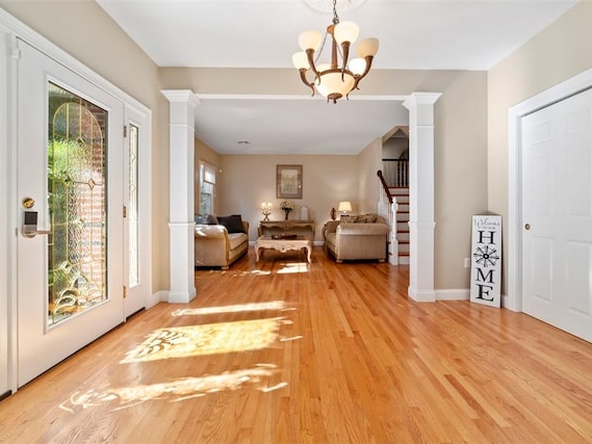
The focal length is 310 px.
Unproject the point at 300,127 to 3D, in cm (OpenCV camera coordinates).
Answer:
(9, -186, 616)

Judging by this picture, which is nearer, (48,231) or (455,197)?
(48,231)

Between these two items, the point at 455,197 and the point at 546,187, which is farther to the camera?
the point at 455,197

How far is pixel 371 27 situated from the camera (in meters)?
2.66

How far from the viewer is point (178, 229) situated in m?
3.41

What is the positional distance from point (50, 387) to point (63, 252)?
822 millimetres

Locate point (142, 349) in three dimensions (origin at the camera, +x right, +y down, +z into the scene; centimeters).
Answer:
(-108, 90, 222)

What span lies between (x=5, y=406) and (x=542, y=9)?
4.31 m

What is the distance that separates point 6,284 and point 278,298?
91.9 inches

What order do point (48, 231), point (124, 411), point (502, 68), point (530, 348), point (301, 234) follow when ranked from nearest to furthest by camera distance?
point (124, 411), point (48, 231), point (530, 348), point (502, 68), point (301, 234)

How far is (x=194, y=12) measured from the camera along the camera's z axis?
2488 mm

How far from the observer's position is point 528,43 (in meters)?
2.82

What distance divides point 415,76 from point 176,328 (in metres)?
3.50

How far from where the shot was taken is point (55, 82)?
6.55 feet

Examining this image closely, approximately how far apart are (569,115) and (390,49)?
1614mm

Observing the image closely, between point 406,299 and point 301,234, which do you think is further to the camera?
point 301,234

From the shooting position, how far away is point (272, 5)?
2393 mm

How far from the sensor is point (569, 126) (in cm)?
247

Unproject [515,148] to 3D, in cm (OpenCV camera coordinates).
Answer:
(216, -72, 302)

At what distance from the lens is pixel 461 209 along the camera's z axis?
3.46 meters

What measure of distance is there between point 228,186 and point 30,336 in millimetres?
7557

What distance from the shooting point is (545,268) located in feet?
9.05

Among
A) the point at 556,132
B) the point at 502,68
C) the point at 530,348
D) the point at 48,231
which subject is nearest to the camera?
the point at 48,231
